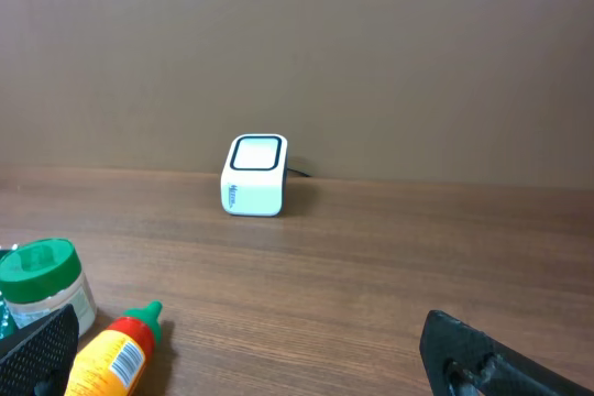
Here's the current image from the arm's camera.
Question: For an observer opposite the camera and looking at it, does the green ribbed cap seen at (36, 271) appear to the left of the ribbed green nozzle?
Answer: No

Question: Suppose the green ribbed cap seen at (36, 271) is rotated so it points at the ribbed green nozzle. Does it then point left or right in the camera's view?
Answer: Right

